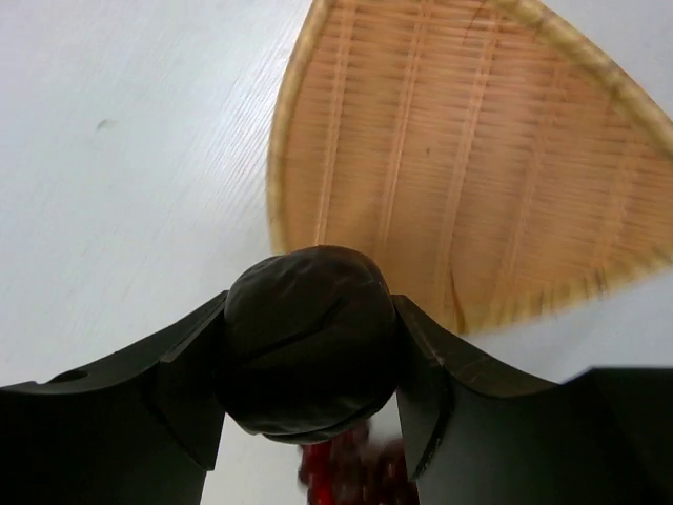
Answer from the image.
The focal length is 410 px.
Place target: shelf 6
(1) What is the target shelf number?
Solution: The target is shelf 6.
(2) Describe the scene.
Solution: A black gripper holds a dark, roundish, lumpy object above a pale surface. A tan woven basket or tray with a rounded triangular shape lies nearby. Some shiny dark red items are partly visible at the bottom, between the gripper's fingers.
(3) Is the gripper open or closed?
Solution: The gripper is closed around an object.
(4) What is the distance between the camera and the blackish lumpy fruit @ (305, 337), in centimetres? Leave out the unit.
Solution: 11
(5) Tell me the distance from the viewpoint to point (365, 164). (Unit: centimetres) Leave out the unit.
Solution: 24
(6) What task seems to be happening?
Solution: The gripper seems to be moving a dark, roundish item, perhaps to or from the woven tray.
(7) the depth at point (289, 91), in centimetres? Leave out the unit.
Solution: 22
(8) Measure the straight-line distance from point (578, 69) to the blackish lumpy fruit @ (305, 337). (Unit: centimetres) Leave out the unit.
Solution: 19
